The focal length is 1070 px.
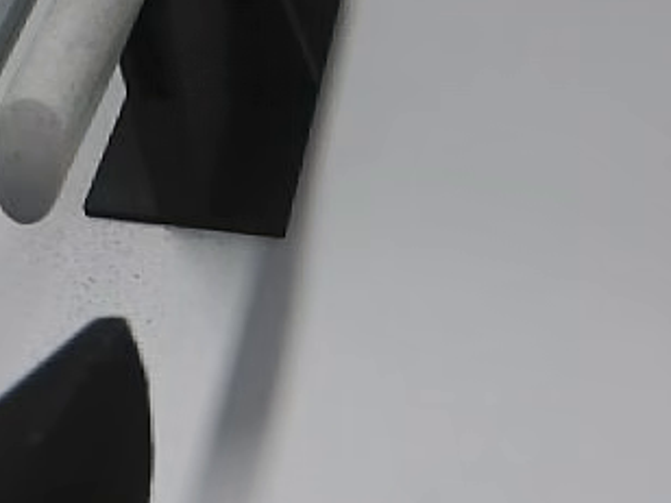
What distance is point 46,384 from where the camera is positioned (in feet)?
0.34

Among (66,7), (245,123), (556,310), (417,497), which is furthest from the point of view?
(245,123)

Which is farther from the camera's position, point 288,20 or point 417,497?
point 288,20

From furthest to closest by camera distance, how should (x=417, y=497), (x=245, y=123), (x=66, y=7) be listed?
(x=245, y=123) → (x=417, y=497) → (x=66, y=7)

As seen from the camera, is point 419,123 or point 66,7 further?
point 419,123

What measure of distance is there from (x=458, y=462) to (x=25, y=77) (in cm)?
19.4

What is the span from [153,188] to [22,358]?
75 millimetres

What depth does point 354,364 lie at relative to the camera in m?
0.39

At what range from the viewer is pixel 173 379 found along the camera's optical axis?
1.284 feet

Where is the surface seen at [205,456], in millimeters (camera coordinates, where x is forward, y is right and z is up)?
(375, -43, -69)

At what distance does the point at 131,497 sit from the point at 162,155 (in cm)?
28.5

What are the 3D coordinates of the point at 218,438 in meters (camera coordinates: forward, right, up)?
(0.378, -0.039, -0.064)

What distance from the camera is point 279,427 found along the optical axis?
0.38 m

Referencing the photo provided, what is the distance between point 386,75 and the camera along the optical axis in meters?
0.47

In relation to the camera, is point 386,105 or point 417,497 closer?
point 417,497

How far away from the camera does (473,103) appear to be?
18.11 inches

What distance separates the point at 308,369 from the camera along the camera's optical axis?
392 mm

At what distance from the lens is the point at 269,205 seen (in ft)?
1.41

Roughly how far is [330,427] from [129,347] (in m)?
0.27

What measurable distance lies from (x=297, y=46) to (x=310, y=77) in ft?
0.06

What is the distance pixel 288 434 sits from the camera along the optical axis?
0.38 m

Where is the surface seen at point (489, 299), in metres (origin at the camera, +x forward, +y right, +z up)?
(0.406, 0.058, -0.018)

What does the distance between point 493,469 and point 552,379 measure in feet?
0.13
